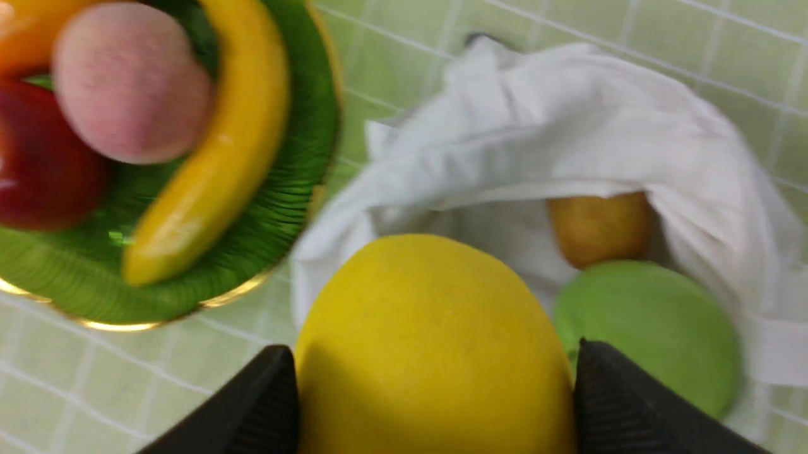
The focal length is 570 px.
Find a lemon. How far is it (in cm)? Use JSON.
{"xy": [435, 347], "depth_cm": 10.5}
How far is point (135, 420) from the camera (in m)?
0.332
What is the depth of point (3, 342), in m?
0.336
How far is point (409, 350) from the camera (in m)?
0.105
